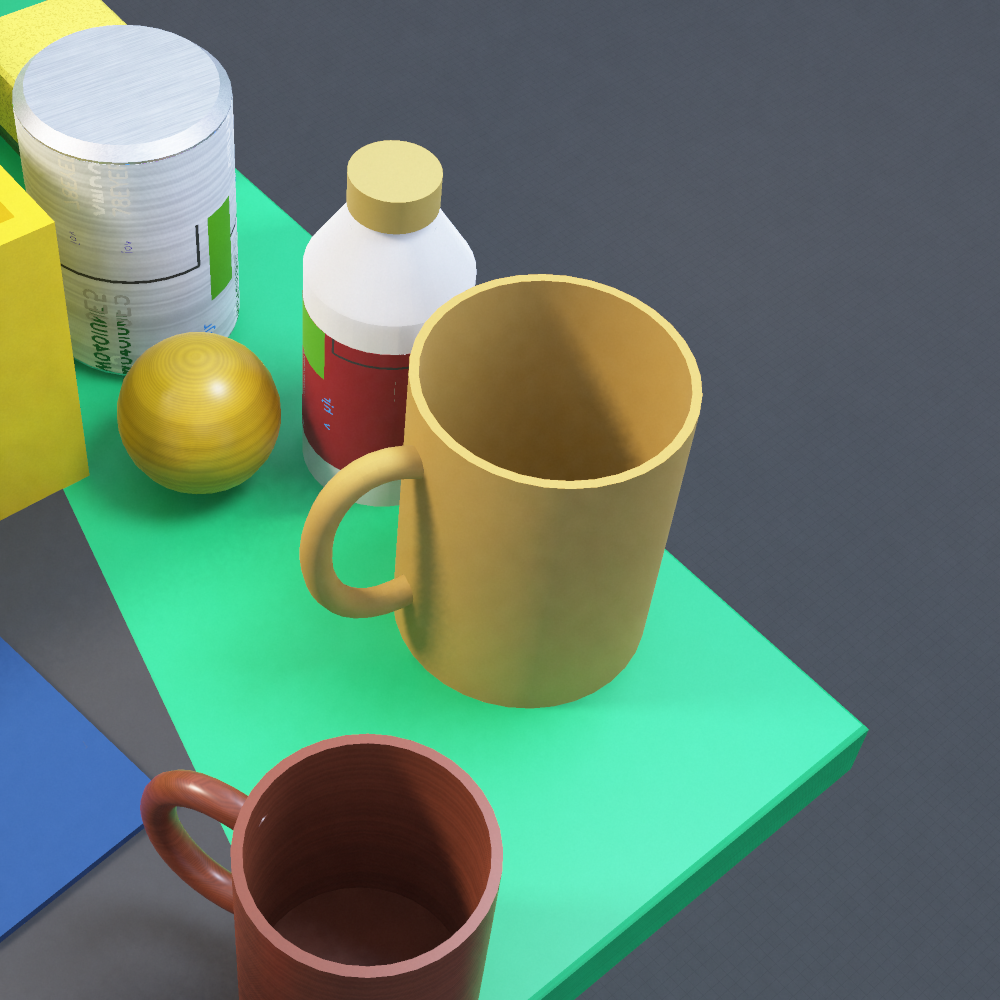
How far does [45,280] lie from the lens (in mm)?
559

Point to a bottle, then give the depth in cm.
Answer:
(373, 305), 56.8 cm

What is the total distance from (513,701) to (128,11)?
1552mm

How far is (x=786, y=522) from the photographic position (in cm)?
156.7

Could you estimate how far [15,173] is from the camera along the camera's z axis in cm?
73.6

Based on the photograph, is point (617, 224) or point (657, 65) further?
point (657, 65)

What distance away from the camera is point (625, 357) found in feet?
1.872

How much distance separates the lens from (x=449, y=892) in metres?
0.516

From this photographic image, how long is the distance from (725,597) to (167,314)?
36.64 inches

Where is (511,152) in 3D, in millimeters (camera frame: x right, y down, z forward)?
(12, -363, 1859)

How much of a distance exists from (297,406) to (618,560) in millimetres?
178

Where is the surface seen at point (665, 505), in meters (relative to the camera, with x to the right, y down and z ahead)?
(0.050, 0.002, 0.537)

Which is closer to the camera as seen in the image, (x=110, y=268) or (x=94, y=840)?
(x=94, y=840)

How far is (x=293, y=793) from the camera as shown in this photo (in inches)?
18.91

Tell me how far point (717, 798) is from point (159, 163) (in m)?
0.278

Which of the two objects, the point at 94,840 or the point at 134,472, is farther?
the point at 134,472

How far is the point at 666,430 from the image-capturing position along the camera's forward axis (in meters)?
0.567

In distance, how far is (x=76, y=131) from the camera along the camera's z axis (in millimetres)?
588
